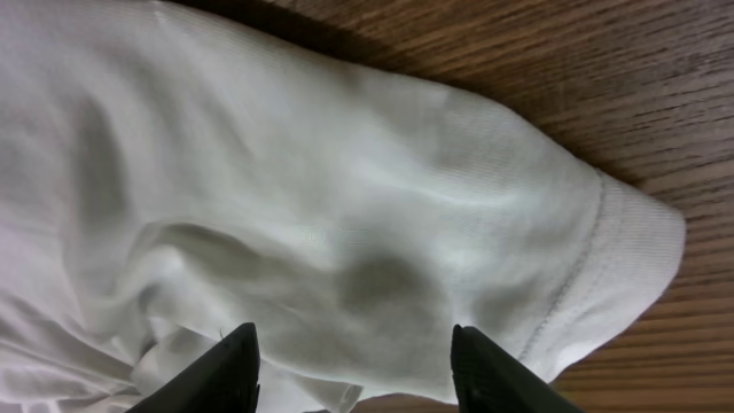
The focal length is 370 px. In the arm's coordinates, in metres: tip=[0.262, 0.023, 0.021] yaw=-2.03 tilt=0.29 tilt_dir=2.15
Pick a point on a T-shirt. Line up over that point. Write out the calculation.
T-shirt: at (343, 196)
Spot straight below the gripper: (375, 272)
Error right in the picture ≈ -0.010 m
Error up in the picture ≈ 0.026 m
Picture right, in the arm's axes = (cos(yaw), sin(yaw)) = (cos(-2.03), sin(-2.03)) = (-0.443, -0.896)
Picture up, in the arm's axes = (-sin(yaw), cos(yaw)) = (0.896, -0.443)
Move = error right × picture right + error up × picture up = -0.010 × (-0.443, -0.896) + 0.026 × (0.896, -0.443) = (0.028, -0.003) m
Target = tip + move = (0.262, 0.023) + (0.028, -0.003) = (0.290, 0.020) m
Distance to move = √(0.028² + (-0.003)²) = 0.028 m
Lined up to begin with (within 0.02 m)? 0.028 ≥ 0.02, so no
